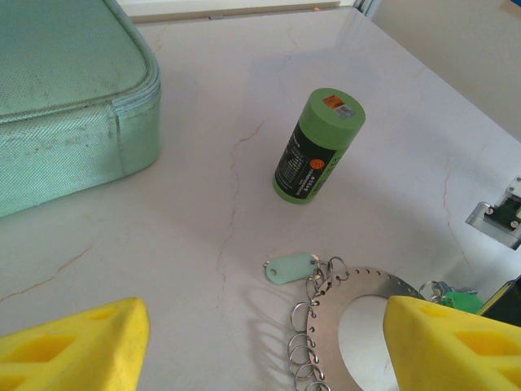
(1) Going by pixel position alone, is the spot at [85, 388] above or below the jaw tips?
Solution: below
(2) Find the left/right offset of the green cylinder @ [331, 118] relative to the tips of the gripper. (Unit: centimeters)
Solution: 5.2 centimeters to the right
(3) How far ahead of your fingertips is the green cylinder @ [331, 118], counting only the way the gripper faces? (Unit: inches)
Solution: approximately 7.1 inches
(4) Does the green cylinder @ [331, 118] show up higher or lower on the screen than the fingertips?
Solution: higher
